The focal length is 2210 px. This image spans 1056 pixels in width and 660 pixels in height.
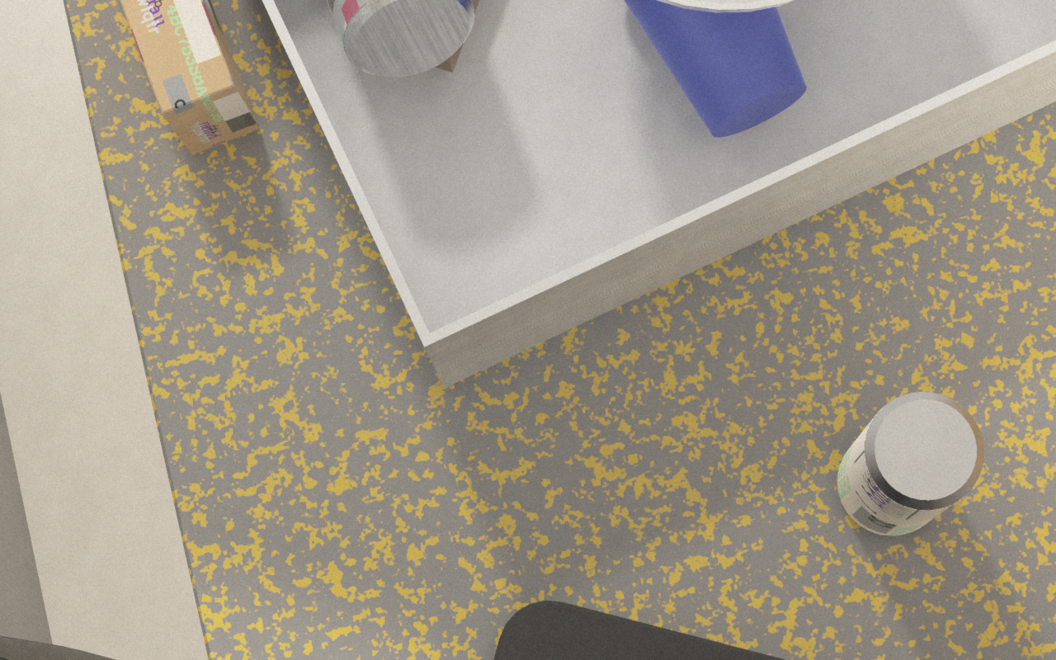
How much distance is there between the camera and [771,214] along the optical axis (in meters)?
1.086

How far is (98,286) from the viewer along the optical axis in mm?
1820

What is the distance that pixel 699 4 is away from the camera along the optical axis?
1008 mm

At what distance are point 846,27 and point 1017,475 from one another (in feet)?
0.811

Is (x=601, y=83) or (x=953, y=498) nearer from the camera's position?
(x=953, y=498)

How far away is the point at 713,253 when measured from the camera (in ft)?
3.649

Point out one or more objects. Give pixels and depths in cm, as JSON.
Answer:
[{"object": "can", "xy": [911, 464], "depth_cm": 97.7}]

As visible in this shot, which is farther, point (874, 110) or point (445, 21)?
point (874, 110)

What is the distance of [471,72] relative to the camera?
3.787ft

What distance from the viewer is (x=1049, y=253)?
3.700 ft

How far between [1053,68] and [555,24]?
25.9 centimetres

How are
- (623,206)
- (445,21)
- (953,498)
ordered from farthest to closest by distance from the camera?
(623,206) > (445,21) > (953,498)

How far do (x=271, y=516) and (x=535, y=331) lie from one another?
0.166 metres

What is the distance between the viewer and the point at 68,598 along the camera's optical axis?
177.4 cm

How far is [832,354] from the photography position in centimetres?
112.3

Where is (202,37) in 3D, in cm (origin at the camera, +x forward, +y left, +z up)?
(108.4, 16.0, 14.3)

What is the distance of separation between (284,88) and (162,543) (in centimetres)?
70.7

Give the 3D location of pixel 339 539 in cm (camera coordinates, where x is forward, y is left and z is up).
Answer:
(111.6, 9.5, -10.6)
